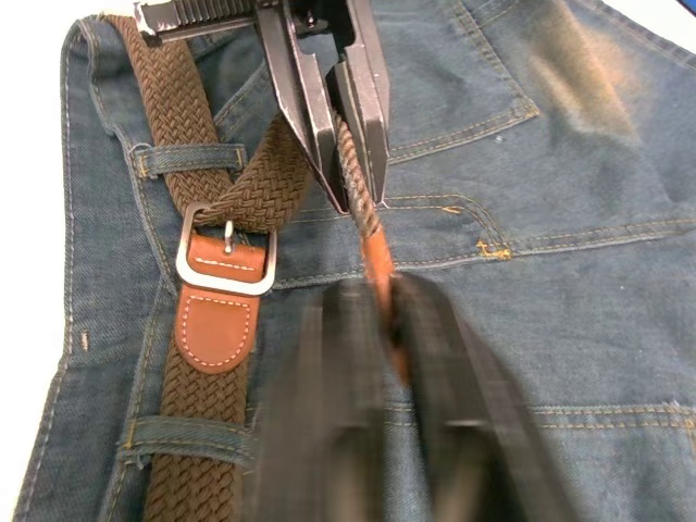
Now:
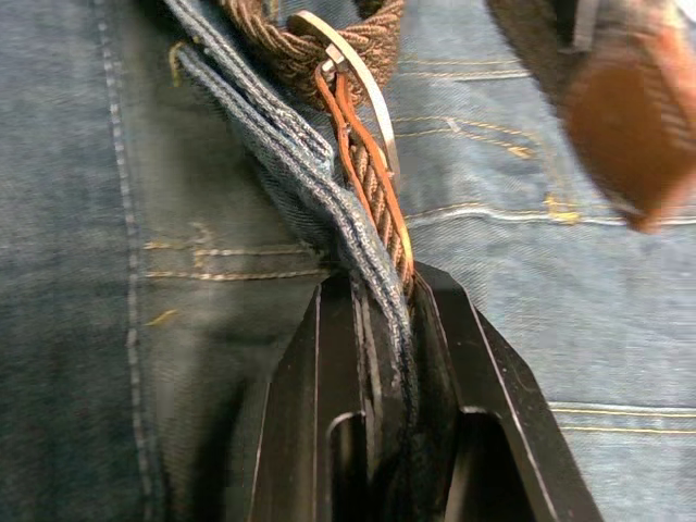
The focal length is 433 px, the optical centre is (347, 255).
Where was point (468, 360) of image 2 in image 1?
on the gripper
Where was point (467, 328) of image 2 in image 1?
on the gripper
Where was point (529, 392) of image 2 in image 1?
on the gripper
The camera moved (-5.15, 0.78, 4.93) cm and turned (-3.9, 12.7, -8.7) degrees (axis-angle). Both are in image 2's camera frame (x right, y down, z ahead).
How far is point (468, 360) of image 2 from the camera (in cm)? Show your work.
Same point in image 1: it moves with the camera, so can't triangulate
Depth by eye ≈ 6.3 cm
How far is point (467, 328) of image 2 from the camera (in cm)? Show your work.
Same point in image 1: it moves with the camera, so can't triangulate
Depth by eye ≈ 6.7 cm
